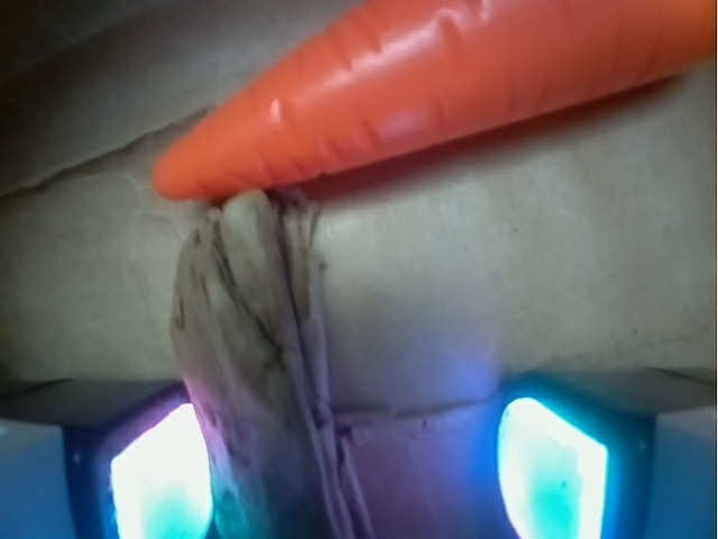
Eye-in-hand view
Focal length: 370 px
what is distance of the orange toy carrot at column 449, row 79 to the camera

~4.9cm

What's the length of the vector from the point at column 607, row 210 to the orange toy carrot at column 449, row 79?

~4.0cm

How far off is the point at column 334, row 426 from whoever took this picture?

~6.5cm

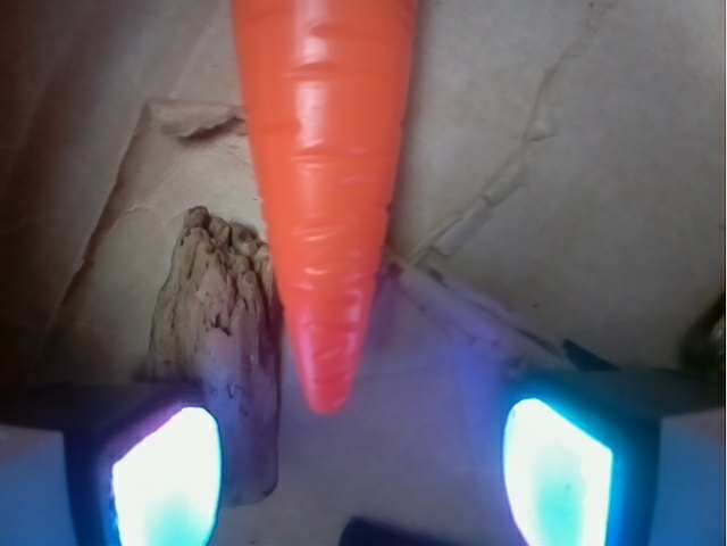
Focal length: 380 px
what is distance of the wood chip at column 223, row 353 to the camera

~7.4cm

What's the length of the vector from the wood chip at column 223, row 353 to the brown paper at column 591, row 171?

~7.8cm

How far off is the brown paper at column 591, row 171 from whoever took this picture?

~6.7cm

